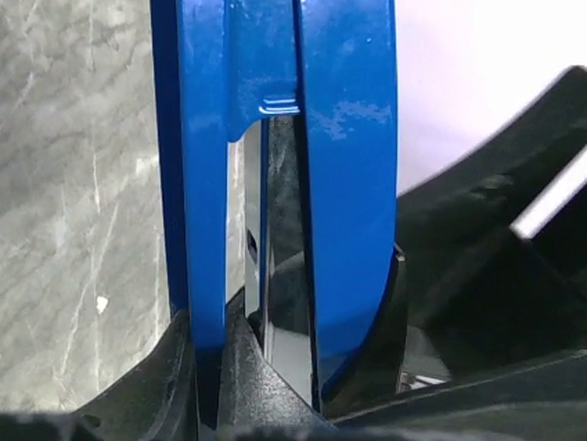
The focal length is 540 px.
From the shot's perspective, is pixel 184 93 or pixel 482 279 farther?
pixel 482 279

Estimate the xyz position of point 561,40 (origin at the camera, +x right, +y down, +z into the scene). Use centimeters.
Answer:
(26.1, -17.5, 57.1)

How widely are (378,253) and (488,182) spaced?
0.189ft

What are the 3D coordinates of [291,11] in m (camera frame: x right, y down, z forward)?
(-0.001, -0.039, 0.106)

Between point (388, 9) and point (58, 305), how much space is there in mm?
215

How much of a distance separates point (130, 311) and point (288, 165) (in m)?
0.218

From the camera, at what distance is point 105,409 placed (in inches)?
3.02

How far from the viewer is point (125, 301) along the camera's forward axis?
0.988ft

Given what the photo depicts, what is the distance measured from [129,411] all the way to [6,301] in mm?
184

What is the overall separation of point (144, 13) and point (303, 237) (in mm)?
225

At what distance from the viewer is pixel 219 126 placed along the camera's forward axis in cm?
10.3

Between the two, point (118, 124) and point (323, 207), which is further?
point (118, 124)

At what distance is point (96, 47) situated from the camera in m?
0.268

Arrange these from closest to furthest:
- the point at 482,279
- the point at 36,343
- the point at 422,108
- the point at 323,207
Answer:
the point at 323,207, the point at 482,279, the point at 36,343, the point at 422,108

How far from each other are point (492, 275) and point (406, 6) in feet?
1.616

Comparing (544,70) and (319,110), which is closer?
(319,110)

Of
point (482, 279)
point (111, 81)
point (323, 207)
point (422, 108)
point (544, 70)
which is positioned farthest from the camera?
point (422, 108)

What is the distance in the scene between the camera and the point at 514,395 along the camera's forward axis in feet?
0.383

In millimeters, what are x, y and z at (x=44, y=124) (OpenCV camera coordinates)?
(-114, -45, 243)

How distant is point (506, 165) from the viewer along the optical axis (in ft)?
0.557

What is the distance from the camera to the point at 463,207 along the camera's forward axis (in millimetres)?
168

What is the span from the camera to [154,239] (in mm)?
321

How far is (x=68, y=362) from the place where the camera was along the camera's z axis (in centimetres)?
26.4
